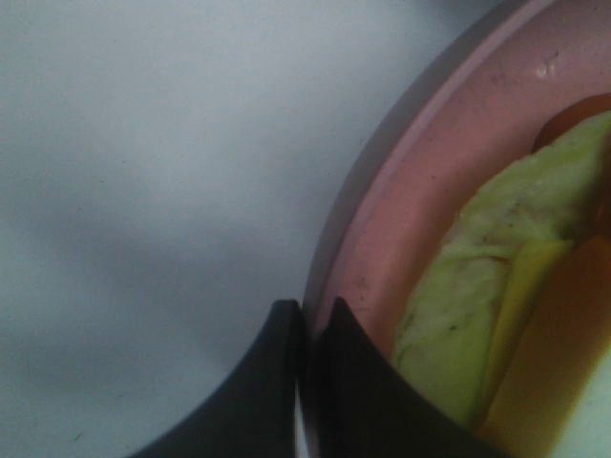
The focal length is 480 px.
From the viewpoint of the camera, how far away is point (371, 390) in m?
0.077

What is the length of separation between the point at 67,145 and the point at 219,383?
0.465 ft

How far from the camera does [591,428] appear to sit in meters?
0.100

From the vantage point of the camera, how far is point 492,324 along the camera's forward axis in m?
0.115

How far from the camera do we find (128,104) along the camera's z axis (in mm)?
197

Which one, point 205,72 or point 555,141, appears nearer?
point 555,141

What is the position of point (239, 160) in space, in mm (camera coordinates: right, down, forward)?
(-30, -23, 219)

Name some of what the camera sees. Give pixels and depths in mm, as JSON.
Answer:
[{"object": "filling", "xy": [458, 315], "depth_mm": 116}]

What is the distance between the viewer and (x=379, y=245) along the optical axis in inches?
4.54

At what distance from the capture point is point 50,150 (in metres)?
0.193

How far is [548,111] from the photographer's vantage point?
4.44 inches

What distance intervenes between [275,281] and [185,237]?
0.053 metres

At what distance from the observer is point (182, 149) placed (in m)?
0.209

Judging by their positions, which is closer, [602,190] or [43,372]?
[602,190]

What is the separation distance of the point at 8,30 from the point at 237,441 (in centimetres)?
18.2

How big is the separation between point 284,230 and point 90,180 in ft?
0.297

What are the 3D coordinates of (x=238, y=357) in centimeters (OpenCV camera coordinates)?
(-3.5, 7.8, 25.4)

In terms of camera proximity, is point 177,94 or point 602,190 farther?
point 177,94
